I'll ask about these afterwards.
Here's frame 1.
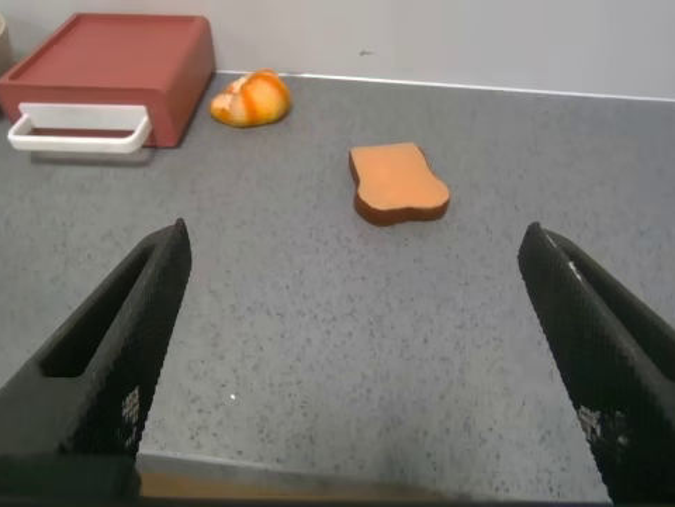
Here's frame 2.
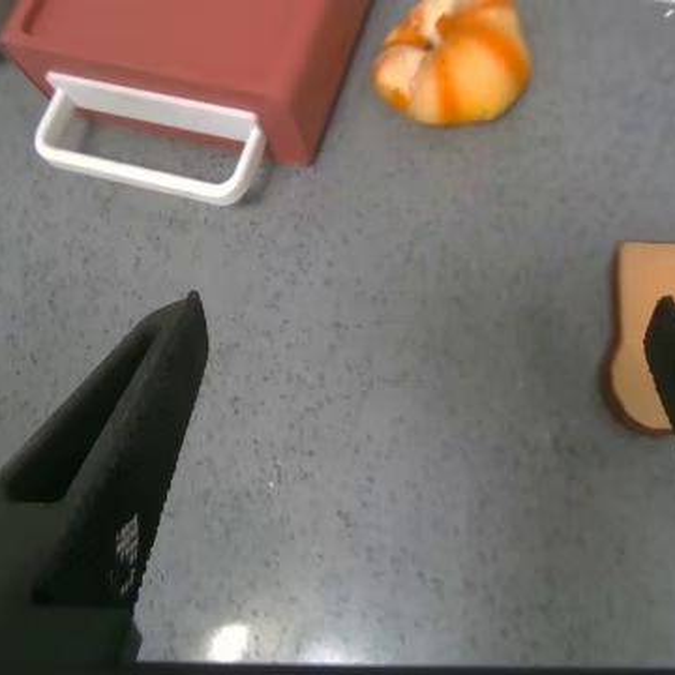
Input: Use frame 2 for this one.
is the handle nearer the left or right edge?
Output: left
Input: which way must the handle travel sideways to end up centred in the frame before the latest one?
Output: right
